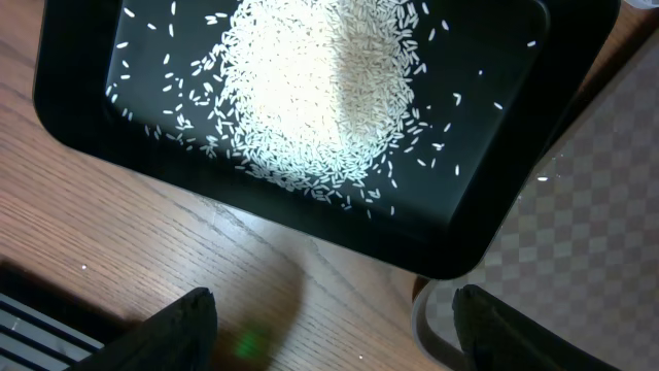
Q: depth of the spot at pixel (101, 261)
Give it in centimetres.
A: 25 cm
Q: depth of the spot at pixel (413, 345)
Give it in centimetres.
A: 27 cm
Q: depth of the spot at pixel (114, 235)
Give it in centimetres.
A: 24 cm
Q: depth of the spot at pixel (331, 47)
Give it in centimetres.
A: 20 cm
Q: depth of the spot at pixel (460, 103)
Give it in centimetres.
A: 21 cm
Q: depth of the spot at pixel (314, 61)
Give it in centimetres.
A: 21 cm
